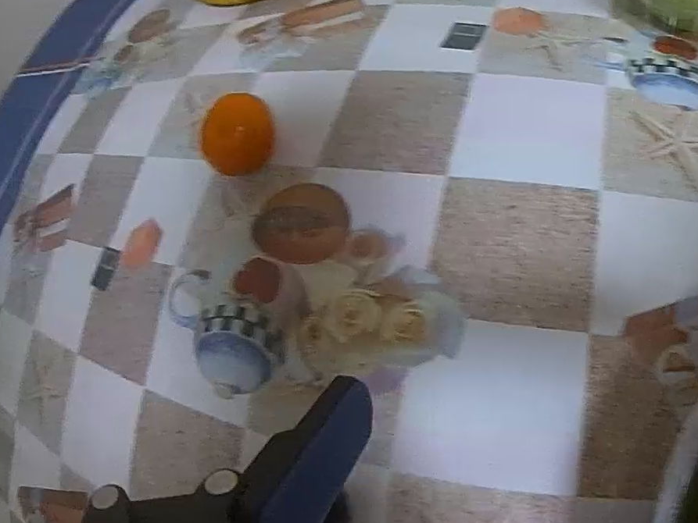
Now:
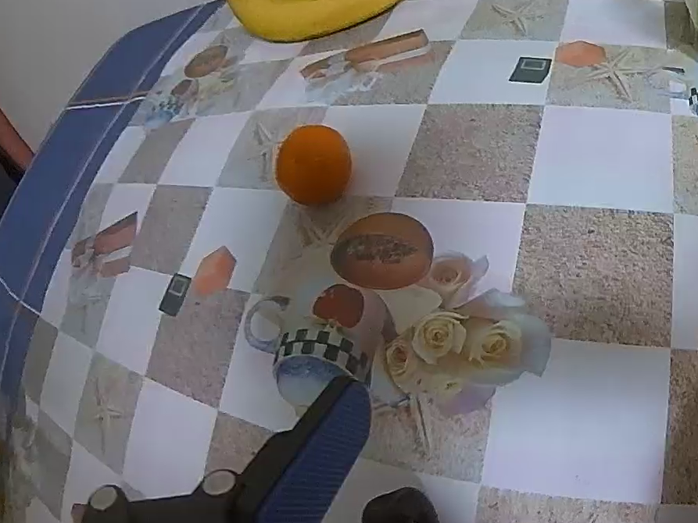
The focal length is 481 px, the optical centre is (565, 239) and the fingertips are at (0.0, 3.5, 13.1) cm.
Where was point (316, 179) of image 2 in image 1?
[239, 148]
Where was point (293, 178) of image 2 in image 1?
[217, 147]
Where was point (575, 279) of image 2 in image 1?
[494, 256]
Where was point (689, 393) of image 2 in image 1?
[607, 380]
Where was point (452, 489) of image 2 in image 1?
[364, 473]
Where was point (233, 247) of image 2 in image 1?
[160, 219]
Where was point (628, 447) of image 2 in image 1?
[543, 435]
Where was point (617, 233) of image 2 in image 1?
[540, 210]
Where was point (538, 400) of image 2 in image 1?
[452, 383]
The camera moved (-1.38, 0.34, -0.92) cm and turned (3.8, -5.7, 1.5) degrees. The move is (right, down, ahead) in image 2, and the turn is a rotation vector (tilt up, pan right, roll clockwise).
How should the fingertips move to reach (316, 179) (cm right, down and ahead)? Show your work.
Same point in image 1: (239, 148)
Lens distortion: too large to triangulate
Estimated depth ≈ 20.6 cm
Right of the camera ≈ -11.9 cm
Down from the camera ≈ -2.9 cm
Offset = (right, down, depth) − fingertips = (-11.9, -2.9, 20.6) − (0.0, 3.5, 13.1) = (-11.9, -6.4, 7.5) cm
Would closing now pinch that exact spot? no
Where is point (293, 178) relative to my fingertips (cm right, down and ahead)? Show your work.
Same point in image 1: (217, 147)
Lens distortion: too large to triangulate
Estimated depth ≈ 20.2 cm
Right of the camera ≈ -13.0 cm
Down from the camera ≈ -2.9 cm
Offset = (right, down, depth) − fingertips = (-13.0, -2.9, 20.2) − (0.0, 3.5, 13.1) = (-13.0, -6.4, 7.1) cm
Would closing now pinch that exact spot? no
